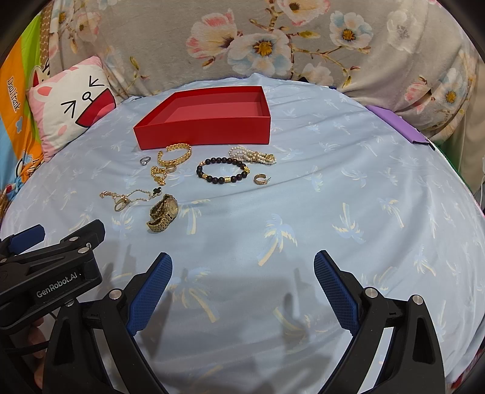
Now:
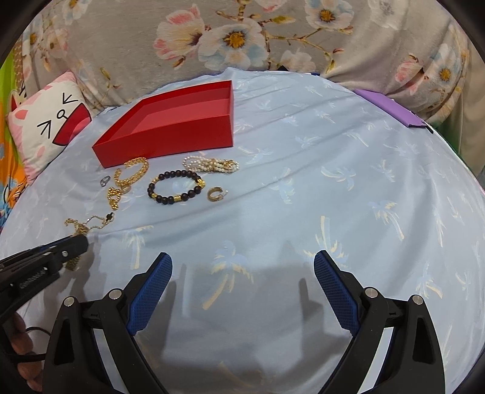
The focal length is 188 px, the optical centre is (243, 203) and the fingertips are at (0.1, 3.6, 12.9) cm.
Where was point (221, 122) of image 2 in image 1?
[262, 122]
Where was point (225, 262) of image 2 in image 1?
[275, 229]
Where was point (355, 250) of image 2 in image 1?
[368, 229]
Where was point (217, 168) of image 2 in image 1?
[259, 159]
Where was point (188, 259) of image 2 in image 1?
[242, 227]
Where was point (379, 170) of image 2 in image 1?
[385, 175]
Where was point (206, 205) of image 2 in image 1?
[252, 186]
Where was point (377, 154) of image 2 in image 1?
[384, 162]
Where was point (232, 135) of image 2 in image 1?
[269, 135]
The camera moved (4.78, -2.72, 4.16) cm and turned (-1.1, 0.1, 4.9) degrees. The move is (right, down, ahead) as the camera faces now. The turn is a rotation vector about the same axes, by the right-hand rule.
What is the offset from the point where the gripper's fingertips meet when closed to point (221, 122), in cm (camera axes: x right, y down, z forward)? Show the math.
Match in image 1: (262, 122)
Lens distortion: too large to triangulate
Depth ~ 22.8 cm
Right of the camera ~ -2.9 cm
Down from the camera ~ -10.6 cm
Offset = (right, down, depth) - fingertips = (-2.9, -10.6, 22.8) - (0.1, 3.6, 12.9) = (-3.0, -14.2, 9.9) cm
Would the fingertips close on that exact spot? no
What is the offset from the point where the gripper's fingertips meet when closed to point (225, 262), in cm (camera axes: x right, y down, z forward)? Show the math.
Match in image 1: (275, 229)
Lens distortion: small
With the camera's turn undone = (275, 229) rotated by (1.1, -0.1, -4.9) degrees = (277, 223)
Parallax in x = 277 - 225 = 52 px
Pixels from centre = 277 - 243 = 34 px
Depth = (focal length * move right - pixels from centre * move ahead) / parallax = (188 * 4.78 - 34 * 4.16) / 52 = (898.64 - 141.44) / 52 = 757.2 / 52 = 14.6 cm
Right of the camera = (x - centre x) * depth / focal length = (225 - 243) * 14.6 / 188 = -1.4 cm
Down from the camera = (y - centre y) * depth / focal length = (262 - 203) * 14.6 / 188 = 4.6 cm
Offset = (right, down, depth) - fingertips = (-1.4, 4.6, 14.6) - (0.1, 3.6, 12.9) = (-1.5, 1.0, 1.7) cm
Would the fingertips close on that exact spot? maybe
